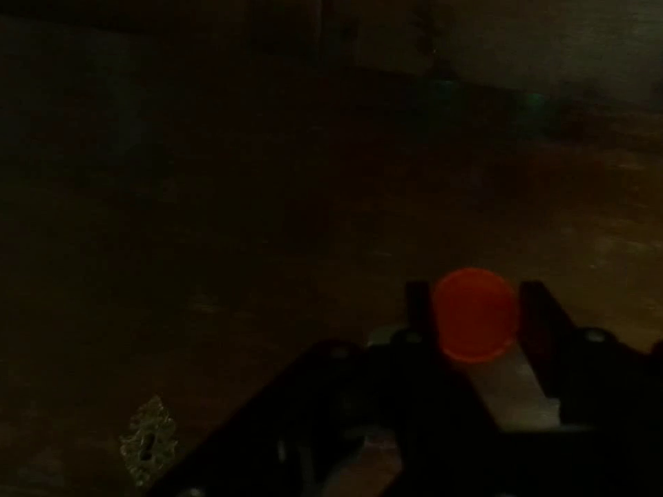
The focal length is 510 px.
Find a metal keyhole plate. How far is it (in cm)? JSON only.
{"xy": [147, 442], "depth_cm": 34.1}
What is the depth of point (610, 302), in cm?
35.9
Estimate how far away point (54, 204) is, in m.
0.37
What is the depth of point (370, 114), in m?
0.39
